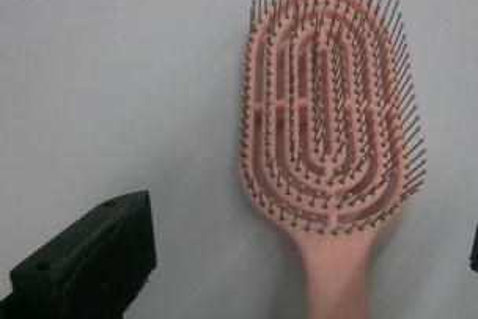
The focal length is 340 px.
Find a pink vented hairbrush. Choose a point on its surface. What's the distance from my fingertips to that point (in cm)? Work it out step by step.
Where the fingertips would meet: at (312, 205), depth ~ 11.4 cm
Pink vented hairbrush: at (332, 154), depth ~ 13.6 cm
Forward = object depth - fingertip depth = 13.6 - 11.4 = 2.2 cm
Right of the fingertips ~ 1.0 cm
Down from the fingertips ~ -1.9 cm
Straight-line distance = sqrt(forward**2 + right**2 + down**2) = sqrt(2.2**2 + 1.0**2 + (-1.9)**2) = 3.1 cm
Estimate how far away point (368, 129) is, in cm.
14.6
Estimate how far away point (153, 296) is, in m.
0.135
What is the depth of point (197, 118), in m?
0.159
